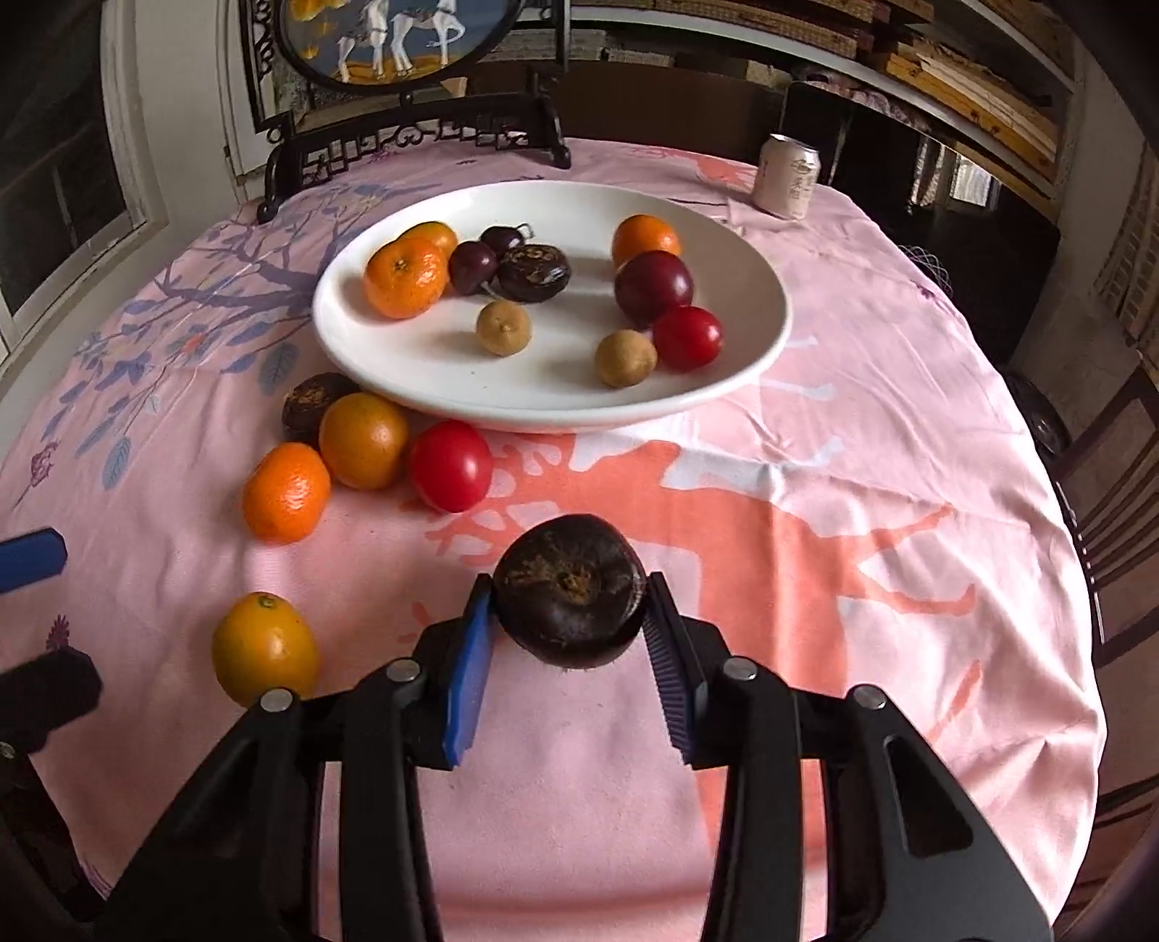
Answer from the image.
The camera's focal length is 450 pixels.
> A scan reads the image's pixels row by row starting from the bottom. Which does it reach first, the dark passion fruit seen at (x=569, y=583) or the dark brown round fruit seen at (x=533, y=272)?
the dark passion fruit
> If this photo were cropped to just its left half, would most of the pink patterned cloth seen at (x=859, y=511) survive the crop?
no
